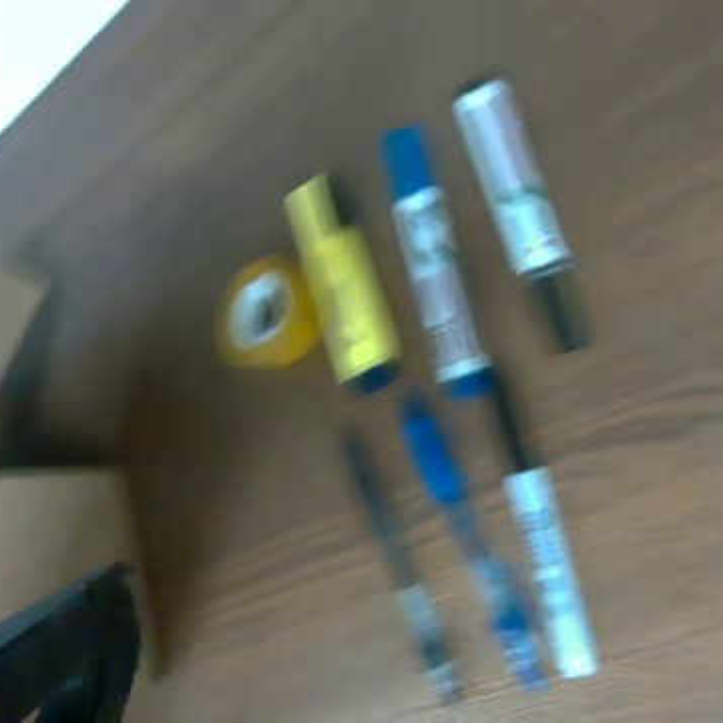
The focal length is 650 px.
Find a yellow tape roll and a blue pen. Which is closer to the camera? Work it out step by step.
Yellow tape roll: at (266, 328), depth ≈ 35.3 cm
Blue pen: at (426, 444), depth ≈ 30.8 cm
Compare the depths: 30.8 < 35.3
Closer to the camera: blue pen
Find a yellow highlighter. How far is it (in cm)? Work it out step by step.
Location: (356, 322)
Endpoints: (309, 183), (377, 389)
Size in pixels = √((377 - 309)² + (389 - 183)²) = 217 px
Physical size ≈ 11.6 cm
Depth = focal length · physical size / size in pixels = 650 · 11.6 / 217 = 34.7 cm
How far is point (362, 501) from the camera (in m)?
0.331
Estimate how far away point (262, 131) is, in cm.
38.9
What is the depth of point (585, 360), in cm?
28.6
